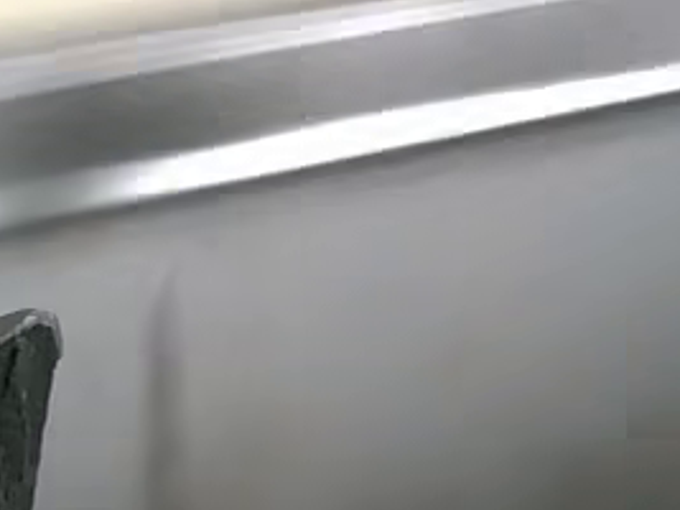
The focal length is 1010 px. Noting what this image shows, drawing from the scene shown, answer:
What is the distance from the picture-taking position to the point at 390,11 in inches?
8.64

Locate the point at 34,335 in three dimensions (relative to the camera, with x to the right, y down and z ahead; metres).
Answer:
(-0.029, 0.008, 0.096)

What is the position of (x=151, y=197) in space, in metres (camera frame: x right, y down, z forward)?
(-0.036, -0.011, 0.191)

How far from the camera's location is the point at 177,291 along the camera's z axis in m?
0.190

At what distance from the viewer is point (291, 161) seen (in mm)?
198

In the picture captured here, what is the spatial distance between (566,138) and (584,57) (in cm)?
1.9

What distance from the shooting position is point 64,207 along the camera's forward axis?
0.185 meters

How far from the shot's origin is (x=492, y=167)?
22.0 cm

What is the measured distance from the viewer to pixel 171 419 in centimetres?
17.7

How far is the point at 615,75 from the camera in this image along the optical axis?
9.01 inches

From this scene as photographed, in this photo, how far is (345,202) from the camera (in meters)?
0.207

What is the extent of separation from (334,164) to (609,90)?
0.227 feet

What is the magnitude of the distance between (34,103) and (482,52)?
0.094 m

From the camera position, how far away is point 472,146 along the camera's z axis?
22.2cm

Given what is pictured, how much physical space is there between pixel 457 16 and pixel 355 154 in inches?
1.51

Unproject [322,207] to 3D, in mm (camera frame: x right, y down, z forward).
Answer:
(-4, -10, 205)
